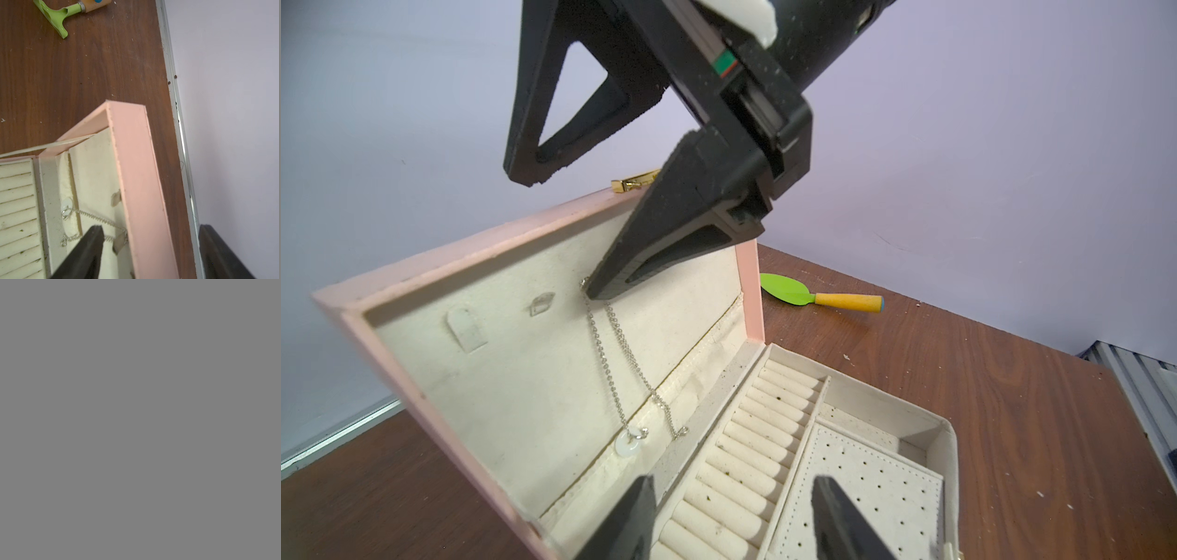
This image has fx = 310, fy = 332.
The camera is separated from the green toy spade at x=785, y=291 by 53 cm.
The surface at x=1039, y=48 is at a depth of 41 cm.
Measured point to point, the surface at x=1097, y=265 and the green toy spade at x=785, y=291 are 46 cm apart.
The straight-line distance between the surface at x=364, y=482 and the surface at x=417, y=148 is 28 cm.
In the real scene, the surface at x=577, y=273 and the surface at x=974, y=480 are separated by 40 cm, point to point.
